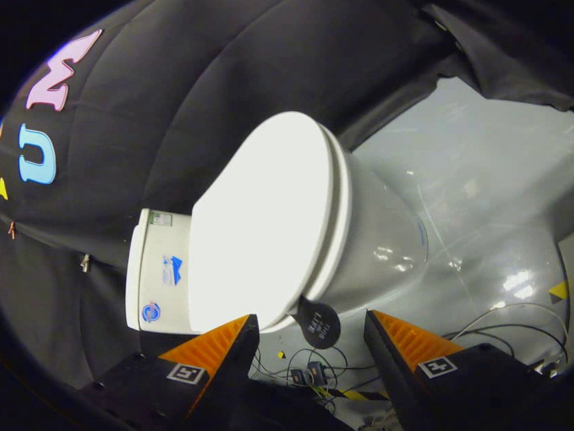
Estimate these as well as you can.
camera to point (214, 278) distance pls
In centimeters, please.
about 36.1 cm
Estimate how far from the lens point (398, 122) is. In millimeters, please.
about 553 mm
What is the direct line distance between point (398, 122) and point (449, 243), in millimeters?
about 422 mm
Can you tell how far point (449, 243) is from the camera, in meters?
about 0.397 m
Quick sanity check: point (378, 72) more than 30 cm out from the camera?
yes
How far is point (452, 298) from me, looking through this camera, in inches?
about 14.1 in
